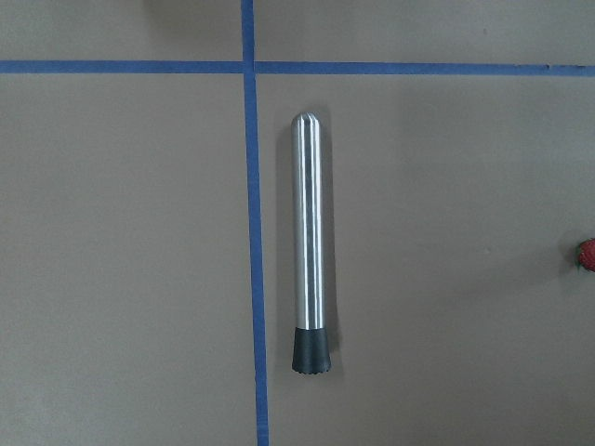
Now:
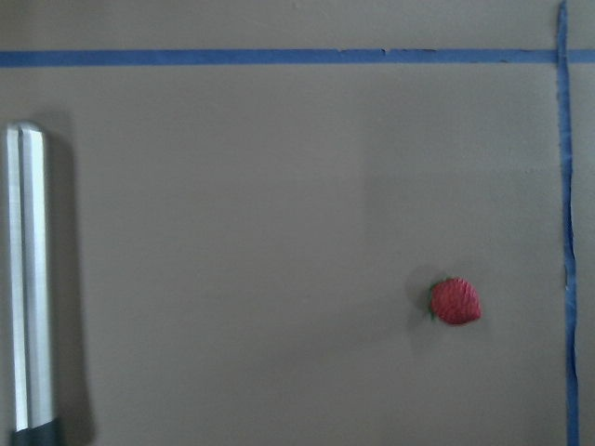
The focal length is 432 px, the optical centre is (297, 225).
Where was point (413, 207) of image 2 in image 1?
[565, 184]
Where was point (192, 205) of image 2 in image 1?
[409, 177]
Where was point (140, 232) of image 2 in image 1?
[373, 196]
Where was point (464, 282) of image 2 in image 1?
out of view
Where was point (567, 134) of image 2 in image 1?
out of view
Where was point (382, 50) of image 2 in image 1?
[547, 66]
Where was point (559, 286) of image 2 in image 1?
out of view
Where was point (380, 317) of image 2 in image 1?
[539, 266]
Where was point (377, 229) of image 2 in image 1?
[539, 200]
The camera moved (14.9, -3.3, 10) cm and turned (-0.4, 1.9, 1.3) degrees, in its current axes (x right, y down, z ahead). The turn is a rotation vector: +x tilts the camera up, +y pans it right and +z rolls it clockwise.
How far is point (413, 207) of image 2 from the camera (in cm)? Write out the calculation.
Same point in image 1: (565, 184)
Lens distortion: small
Without the rotation = (565, 184) rotated by (0.4, -1.9, -1.3) degrees = (545, 176)
Parallax in x = 545 - 413 = 132 px
Pixels from centre = 545 - 297 = 248 px
Depth = (focal length * move right - pixels from centre * move ahead) / parallax = (432 * 14.9 - 248 * 10) / 132 = (6436.8 - 2480) / 132 = 3956.8 / 132 = 30.0 cm
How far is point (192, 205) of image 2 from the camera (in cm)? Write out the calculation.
Same point in image 1: (409, 177)
Lens distortion: small
Without the rotation = (409, 177) rotated by (0.4, -1.9, -1.3) degrees = (393, 172)
Parallax in x = 393 - 192 = 201 px
Pixels from centre = 393 - 297 = 96 px
Depth = (focal length * move right - pixels from centre * move ahead) / parallax = (432 * 14.9 - 96 * 10) / 201 = (6436.8 - 960) / 201 = 5476.8 / 201 = 27.2 cm
